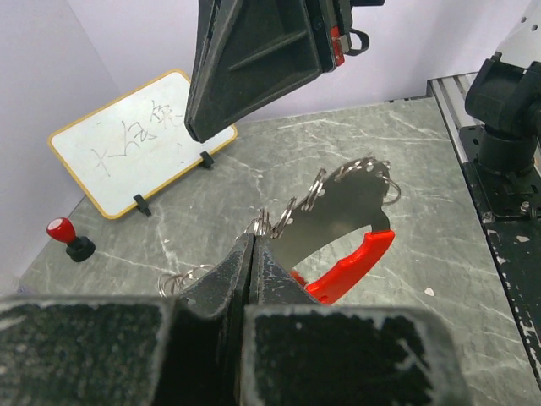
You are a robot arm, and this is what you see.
Prompt: is the point at x=502, y=57 behind the point at x=276, y=18 depth-wise
(Y/N)
Response: Y

Prompt: I'd like the distance from the camera to the point at x=129, y=147. Report lengths in m.
Response: approx. 0.622 meters

Prompt: which is nearer, the point at x=325, y=266 or the point at x=207, y=152
Response: the point at x=325, y=266

Prompt: Depth to the point at x=88, y=241, please. Report lengths in m.
Response: approx. 0.558 meters

Prompt: What is the depth value of the point at x=81, y=24? Report lengths in m.
Response: approx. 0.715 meters

